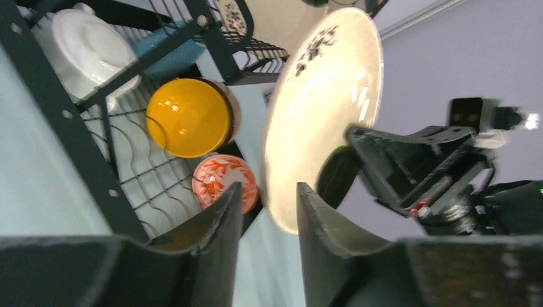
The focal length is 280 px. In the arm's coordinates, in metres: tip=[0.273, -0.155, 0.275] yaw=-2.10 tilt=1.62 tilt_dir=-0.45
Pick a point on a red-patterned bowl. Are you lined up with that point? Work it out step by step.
Red-patterned bowl: pixel (223, 169)
Where the gripper would land if lowered straight down: (26, 285)
Offset right in the picture: about 0.167 m
Offset up in the picture: about 0.240 m
Picture right, in the arm's axes = (cos(yaw), sin(yaw)) = (cos(-2.10), sin(-2.10)) = (-0.505, -0.863)
Picture up, in the arm's axes = (-sin(yaw), cos(yaw)) = (0.863, -0.505)
Move = offset right * picture right + offset up * picture up = 0.167 * (-0.505, -0.863) + 0.240 * (0.863, -0.505) = (0.123, -0.265) m
New position = tip + move = (0.273, -0.155) + (0.123, -0.265) = (0.396, -0.420) m
Length of the move = sqrt(0.123^2 + (-0.265)^2) = 0.292 m
Lined up (within 0.02 m)? 0.292 >= 0.02, so no
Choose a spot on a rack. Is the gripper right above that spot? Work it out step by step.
Rack: pixel (136, 178)
Where the gripper would land if lowered straight down: (26, 285)
Offset right in the picture: about 0.043 m
Offset up in the picture: about 0.148 m
Picture right, in the arm's axes = (cos(yaw), sin(yaw)) = (cos(-2.10), sin(-2.10)) = (-0.505, -0.863)
Picture up, in the arm's axes = (-sin(yaw), cos(yaw)) = (0.863, -0.505)
Move = offset right * picture right + offset up * picture up = 0.043 * (-0.505, -0.863) + 0.148 * (0.863, -0.505) = (0.106, -0.112) m
New position = tip + move = (0.273, -0.155) + (0.106, -0.112) = (0.379, -0.267) m
Length of the move = sqrt(0.106^2 + (-0.112)^2) = 0.154 m
Lined up (within 0.02 m)? 0.154 >= 0.02, so no
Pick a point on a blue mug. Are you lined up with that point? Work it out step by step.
Blue mug: pixel (174, 64)
Where the gripper would land if lowered straight down: (26, 285)
Offset right in the picture: about -0.005 m (measured in the arm's xy plane; from this camera angle, the point appears right of the landing spot)
Offset up in the picture: about 0.331 m
Picture right, in the arm's axes = (cos(yaw), sin(yaw)) = (cos(-2.10), sin(-2.10)) = (-0.505, -0.863)
Picture up, in the arm's axes = (-sin(yaw), cos(yaw)) = (0.863, -0.505)
Move = offset right * picture right + offset up * picture up = -0.005 * (-0.505, -0.863) + 0.331 * (0.863, -0.505) = (0.288, -0.163) m
New position = tip + move = (0.273, -0.155) + (0.288, -0.163) = (0.561, -0.318) m
Length of the move = sqrt(0.288^2 + (-0.163)^2) = 0.331 m
Lined up (within 0.02 m)? 0.331 >= 0.02, so no
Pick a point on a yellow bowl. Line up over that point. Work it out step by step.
Yellow bowl: pixel (189, 121)
Where the gripper would land if lowered straight down: (26, 285)
Offset right in the picture: about 0.066 m
Offset up in the picture: about 0.268 m
Picture right, in the arm's axes = (cos(yaw), sin(yaw)) = (cos(-2.10), sin(-2.10)) = (-0.505, -0.863)
Picture up, in the arm's axes = (-sin(yaw), cos(yaw)) = (0.863, -0.505)
Move = offset right * picture right + offset up * picture up = 0.066 * (-0.505, -0.863) + 0.268 * (0.863, -0.505) = (0.198, -0.192) m
New position = tip + move = (0.273, -0.155) + (0.198, -0.192) = (0.471, -0.347) m
Length of the move = sqrt(0.198^2 + (-0.192)^2) = 0.276 m
Lined up to begin with (within 0.02 m)? 0.276 >= 0.02, so no
